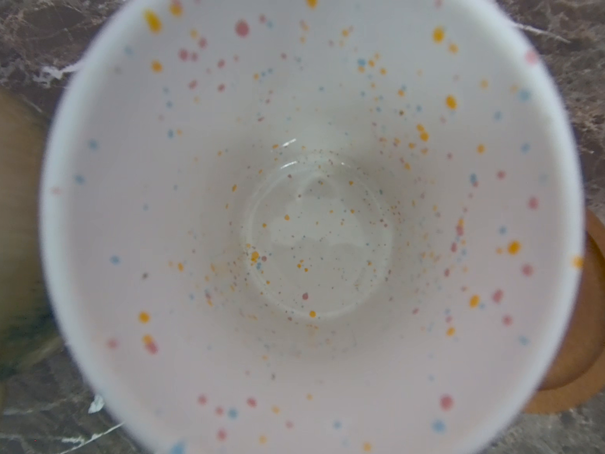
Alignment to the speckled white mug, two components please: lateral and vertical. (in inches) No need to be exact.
Centering the claw on the speckled white mug means moving it 0in to the left and 2in up.
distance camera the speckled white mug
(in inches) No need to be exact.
Seen from the camera, the speckled white mug lies at a depth of 5in.
